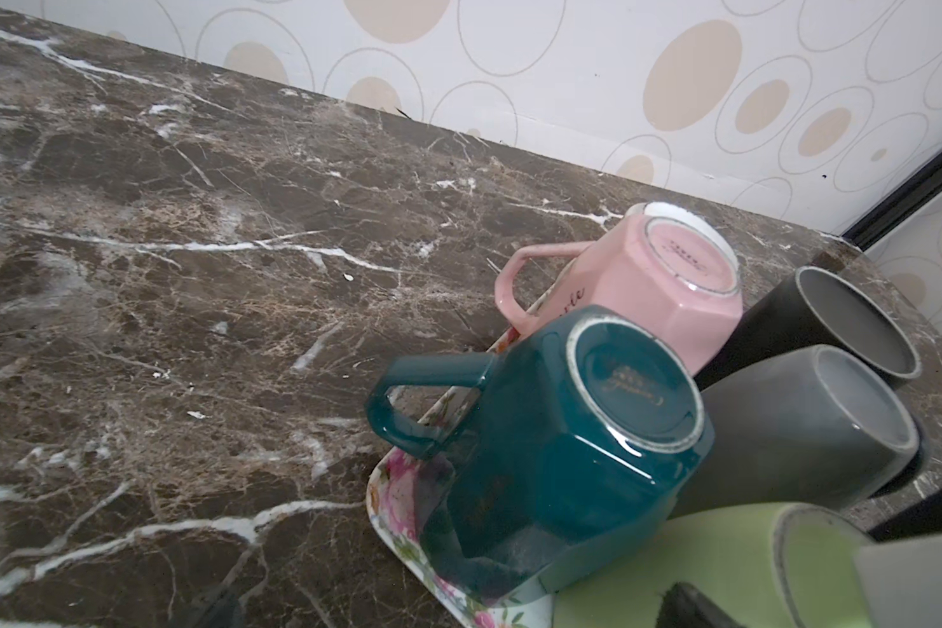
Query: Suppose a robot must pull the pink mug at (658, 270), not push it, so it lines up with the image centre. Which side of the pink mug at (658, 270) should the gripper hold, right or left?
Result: left
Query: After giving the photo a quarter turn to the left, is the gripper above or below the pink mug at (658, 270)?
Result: below
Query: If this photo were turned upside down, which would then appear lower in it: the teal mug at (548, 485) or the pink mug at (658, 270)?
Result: the pink mug
